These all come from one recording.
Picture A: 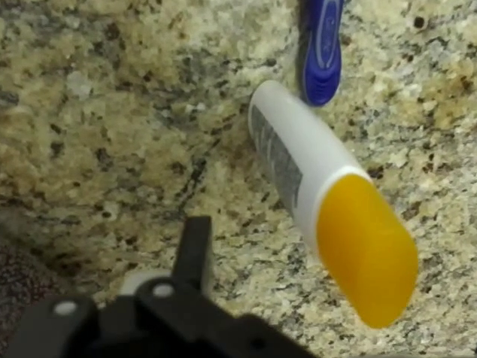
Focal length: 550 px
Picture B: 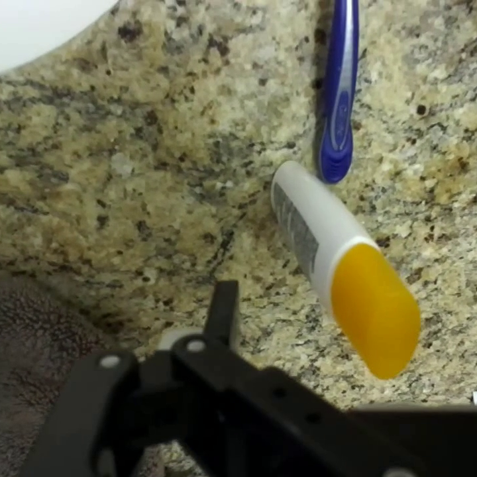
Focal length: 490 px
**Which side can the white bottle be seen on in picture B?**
right

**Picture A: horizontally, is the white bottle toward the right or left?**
right

